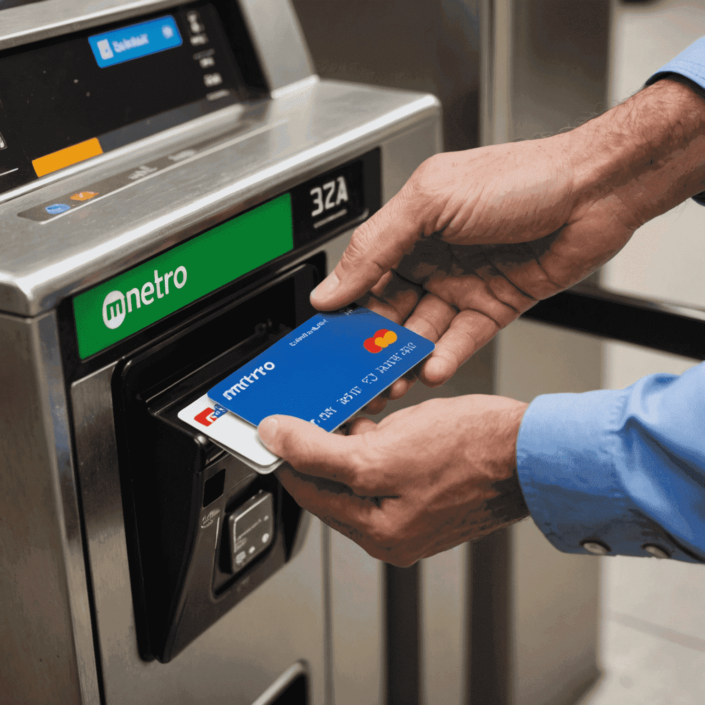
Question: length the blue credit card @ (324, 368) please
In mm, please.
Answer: 102

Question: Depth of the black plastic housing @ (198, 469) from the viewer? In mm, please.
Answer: 586

